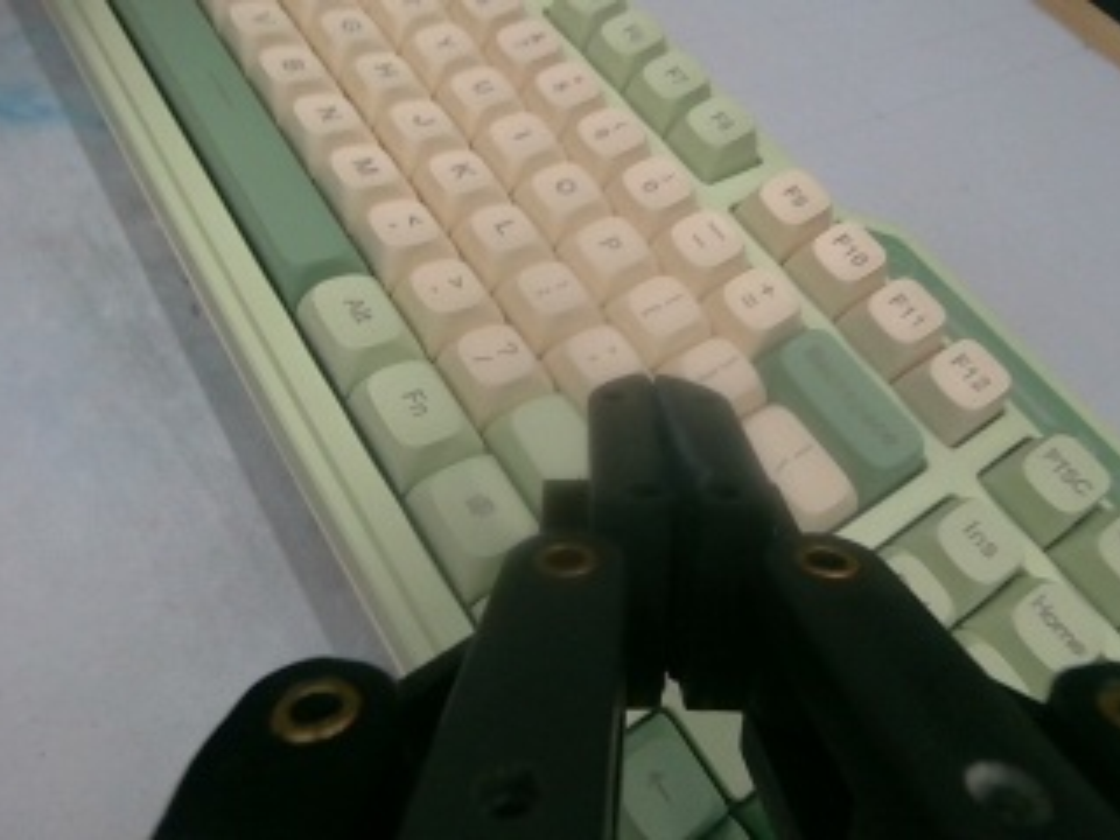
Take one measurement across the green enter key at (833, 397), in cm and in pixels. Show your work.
Real span ≈ 3.6 cm
Edges: (787, 340), (901, 481)
Apparent span = √((901 − 787)² + (481 − 340)²) = 181 px
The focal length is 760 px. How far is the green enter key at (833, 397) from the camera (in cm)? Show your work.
Distance = focal length × real span / apparent span = 760 × 3.6 / 181 = 15.1 cm
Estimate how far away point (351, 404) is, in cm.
14.3
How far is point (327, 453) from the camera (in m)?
0.138
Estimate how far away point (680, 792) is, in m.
0.113
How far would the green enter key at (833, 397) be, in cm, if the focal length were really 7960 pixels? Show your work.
Distance = focal length × real span / apparent span = 7960 × 3.6 / 181 = 158.3 cm
